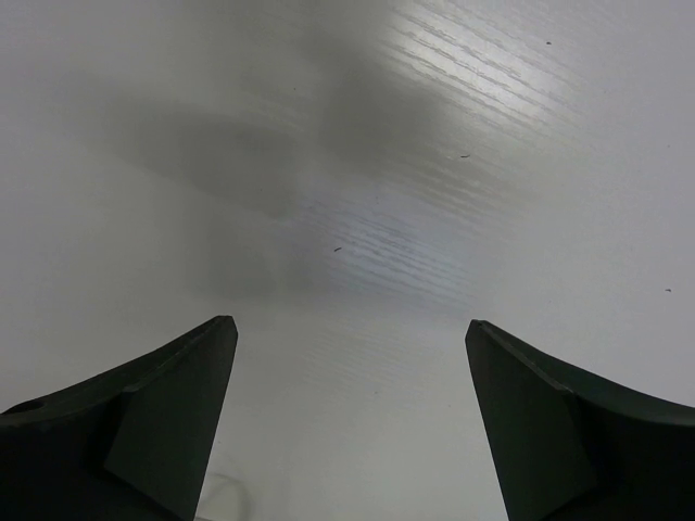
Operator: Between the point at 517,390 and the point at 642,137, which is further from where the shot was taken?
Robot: The point at 642,137.
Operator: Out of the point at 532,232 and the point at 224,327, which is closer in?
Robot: The point at 224,327.
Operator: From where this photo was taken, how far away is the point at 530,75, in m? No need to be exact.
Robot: 0.16 m.
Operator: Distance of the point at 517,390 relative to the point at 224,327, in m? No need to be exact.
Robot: 0.09 m.
